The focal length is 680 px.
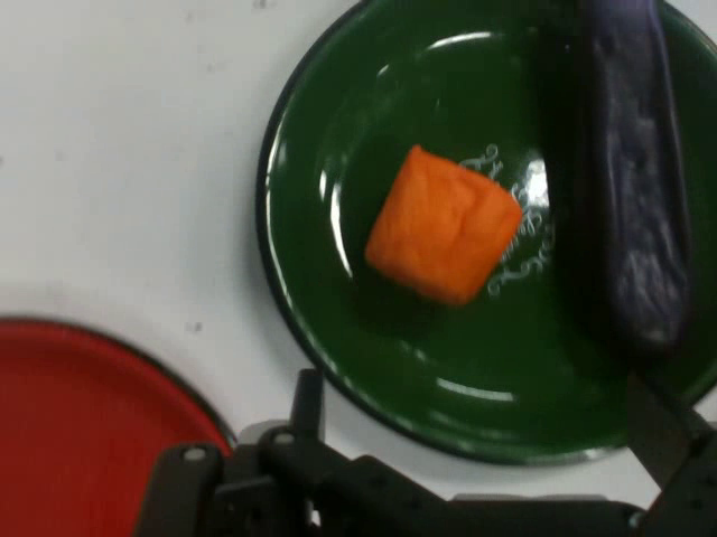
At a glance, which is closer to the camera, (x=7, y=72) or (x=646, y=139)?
(x=646, y=139)

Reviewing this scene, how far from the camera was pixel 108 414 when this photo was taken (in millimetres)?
306

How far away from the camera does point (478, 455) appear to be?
0.939ft

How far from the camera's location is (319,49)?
30.7 cm

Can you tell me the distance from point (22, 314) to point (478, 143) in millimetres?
229

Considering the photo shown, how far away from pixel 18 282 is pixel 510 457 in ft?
0.781

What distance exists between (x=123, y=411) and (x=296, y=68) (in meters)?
0.173

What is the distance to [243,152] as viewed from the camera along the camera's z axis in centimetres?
33.0

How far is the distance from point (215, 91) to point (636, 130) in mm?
195

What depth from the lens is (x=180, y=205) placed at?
326 mm

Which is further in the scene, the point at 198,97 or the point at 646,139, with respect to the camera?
the point at 198,97

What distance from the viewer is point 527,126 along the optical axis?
323 millimetres

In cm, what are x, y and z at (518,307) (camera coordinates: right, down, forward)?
(7.3, 1.8, 31.2)

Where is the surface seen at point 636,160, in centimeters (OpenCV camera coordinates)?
(11.6, -4.5, 28.5)

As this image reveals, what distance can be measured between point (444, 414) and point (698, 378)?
11.1 cm

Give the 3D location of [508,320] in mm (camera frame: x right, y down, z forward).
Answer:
(68, 24, 311)

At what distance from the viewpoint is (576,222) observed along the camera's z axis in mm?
307

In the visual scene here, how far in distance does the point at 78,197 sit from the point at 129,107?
5.0 cm

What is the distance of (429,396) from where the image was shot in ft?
0.981

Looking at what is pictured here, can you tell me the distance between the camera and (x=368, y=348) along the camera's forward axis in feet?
0.991
